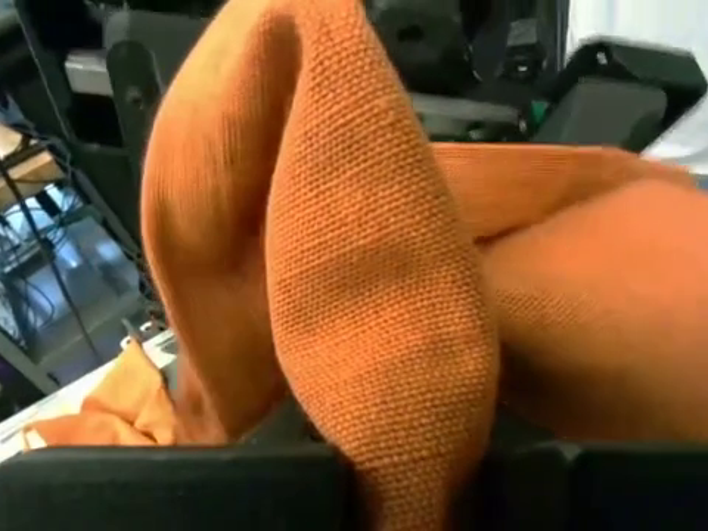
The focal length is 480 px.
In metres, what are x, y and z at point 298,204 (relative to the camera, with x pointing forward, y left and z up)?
(0.066, 0.008, 0.009)

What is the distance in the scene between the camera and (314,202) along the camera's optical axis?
6.6 cm

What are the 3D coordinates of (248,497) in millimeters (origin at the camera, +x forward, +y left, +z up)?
(35, 8, -18)

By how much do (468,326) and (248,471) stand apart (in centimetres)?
3.8

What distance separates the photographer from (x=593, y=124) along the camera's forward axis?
0.529ft

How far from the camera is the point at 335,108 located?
6.4cm

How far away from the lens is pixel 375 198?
6.3cm

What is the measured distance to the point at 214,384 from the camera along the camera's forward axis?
3.78 inches

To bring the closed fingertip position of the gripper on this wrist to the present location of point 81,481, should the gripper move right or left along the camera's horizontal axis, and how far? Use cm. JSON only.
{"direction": "left", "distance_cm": 2.3}

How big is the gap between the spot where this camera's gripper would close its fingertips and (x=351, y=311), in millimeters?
46

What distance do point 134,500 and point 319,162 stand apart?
0.149ft

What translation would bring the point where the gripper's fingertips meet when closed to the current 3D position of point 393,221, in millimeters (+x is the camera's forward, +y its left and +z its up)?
(-46, -2, 26)

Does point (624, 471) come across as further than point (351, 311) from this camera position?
No

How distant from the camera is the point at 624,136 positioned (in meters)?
0.16

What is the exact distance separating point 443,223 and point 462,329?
1.4 centimetres

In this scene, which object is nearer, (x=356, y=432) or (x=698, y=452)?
(x=698, y=452)

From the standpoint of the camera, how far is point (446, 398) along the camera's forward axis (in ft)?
0.20

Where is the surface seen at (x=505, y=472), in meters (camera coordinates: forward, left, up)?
(0.049, -0.015, -0.021)

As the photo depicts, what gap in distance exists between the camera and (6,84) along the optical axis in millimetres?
313

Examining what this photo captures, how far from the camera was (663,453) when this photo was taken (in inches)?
1.45

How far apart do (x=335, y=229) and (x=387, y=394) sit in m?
0.02

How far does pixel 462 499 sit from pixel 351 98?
52 mm

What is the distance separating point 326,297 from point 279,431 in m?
0.02
